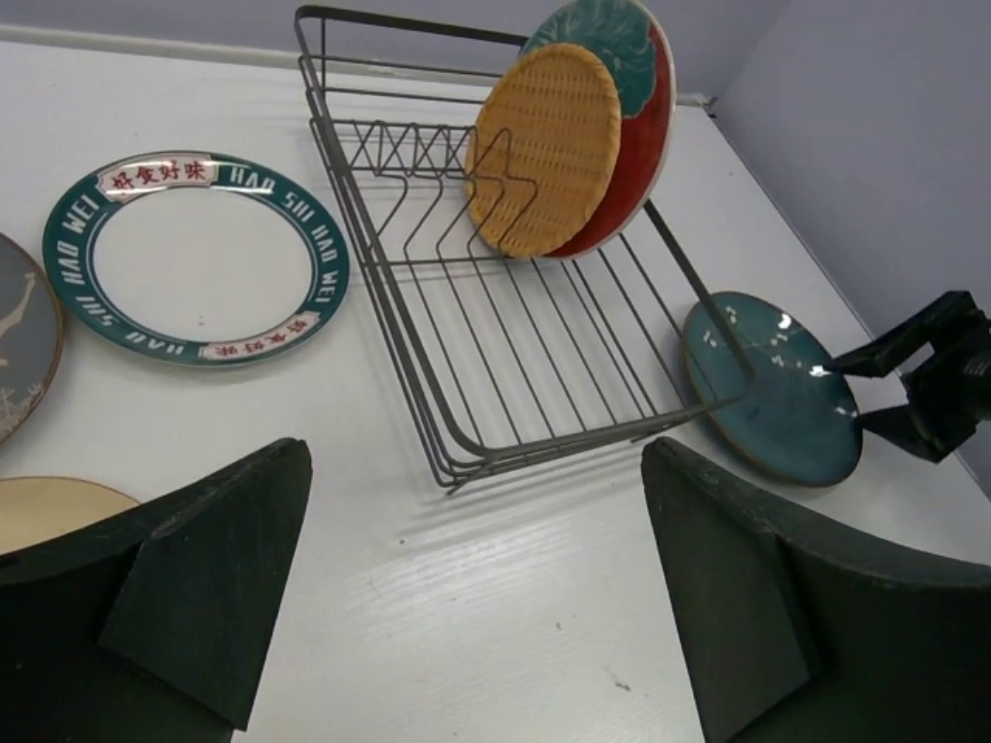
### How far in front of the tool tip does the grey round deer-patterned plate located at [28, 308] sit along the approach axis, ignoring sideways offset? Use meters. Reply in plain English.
0.188 meters from the fingertips.

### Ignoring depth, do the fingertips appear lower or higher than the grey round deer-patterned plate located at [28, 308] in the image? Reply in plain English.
In the image, the fingertips appear lower than the grey round deer-patterned plate located at [28, 308].

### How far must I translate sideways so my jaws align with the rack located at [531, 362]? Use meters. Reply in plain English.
0.034 meters to the right, roughly.

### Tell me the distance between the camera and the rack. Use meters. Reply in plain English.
Roughly 0.512 meters.

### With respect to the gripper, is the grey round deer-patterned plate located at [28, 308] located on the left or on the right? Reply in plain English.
For the grey round deer-patterned plate located at [28, 308], it's left.

